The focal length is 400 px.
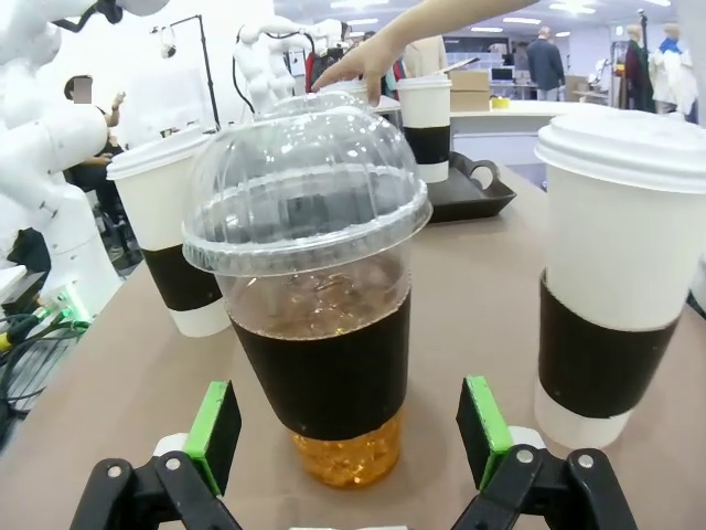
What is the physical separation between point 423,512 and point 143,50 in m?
2.869

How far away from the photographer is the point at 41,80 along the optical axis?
1.835 feet

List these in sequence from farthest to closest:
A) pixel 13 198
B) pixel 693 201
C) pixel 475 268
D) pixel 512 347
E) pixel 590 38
pixel 590 38 > pixel 13 198 > pixel 475 268 > pixel 512 347 > pixel 693 201

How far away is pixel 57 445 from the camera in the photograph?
219 mm

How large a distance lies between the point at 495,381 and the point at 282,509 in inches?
6.05

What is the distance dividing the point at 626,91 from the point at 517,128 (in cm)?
340.0

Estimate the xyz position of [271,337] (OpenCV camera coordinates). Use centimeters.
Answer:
(-2.7, 2.1, 13.0)

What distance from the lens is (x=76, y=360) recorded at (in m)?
0.312

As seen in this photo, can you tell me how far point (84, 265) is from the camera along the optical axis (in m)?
0.606

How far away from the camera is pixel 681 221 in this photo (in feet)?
0.350

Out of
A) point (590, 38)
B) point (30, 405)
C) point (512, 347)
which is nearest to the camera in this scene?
point (512, 347)

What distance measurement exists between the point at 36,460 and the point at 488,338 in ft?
1.166

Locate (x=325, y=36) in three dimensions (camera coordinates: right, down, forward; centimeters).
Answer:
(-15.9, -135.9, 199.4)

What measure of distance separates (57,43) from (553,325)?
1.016m

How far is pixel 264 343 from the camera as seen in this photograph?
0.442ft

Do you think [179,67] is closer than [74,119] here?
No

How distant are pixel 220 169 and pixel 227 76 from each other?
8.408 ft

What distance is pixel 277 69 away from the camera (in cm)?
239.3

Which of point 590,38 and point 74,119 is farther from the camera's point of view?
point 590,38

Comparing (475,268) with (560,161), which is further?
(475,268)

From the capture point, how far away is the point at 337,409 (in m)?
0.147

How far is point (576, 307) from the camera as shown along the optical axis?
0.500 ft

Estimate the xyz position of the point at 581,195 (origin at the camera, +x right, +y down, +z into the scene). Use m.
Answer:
(0.084, -0.029, 0.129)
